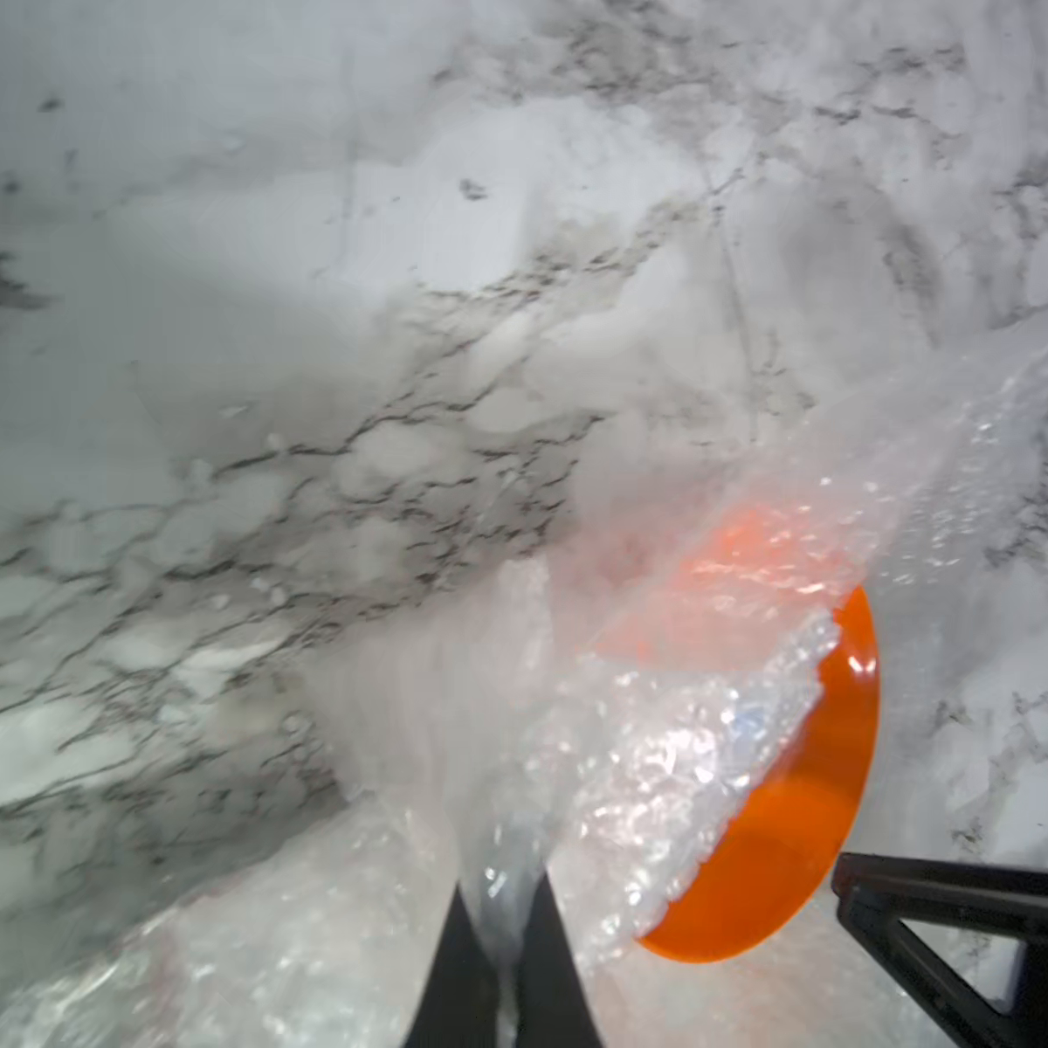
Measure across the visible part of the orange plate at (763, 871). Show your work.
Actual span ~ 12.0 cm
Edge pixels: (701, 963), (877, 666)
Apparent span = sqrt((877 - 701)**2 + (963 - 666)**2) = 345 px
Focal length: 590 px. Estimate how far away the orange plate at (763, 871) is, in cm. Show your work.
Distance = focal length * actual span / apparent span = 590 * 12.0 / 345 = 20.5 cm
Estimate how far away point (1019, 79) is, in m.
0.303
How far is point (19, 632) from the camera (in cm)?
12.5
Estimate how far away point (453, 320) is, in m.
0.167
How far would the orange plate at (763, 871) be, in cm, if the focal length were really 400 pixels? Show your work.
Distance = focal length * actual span / apparent span = 400 * 12.0 / 345 = 13.9 cm
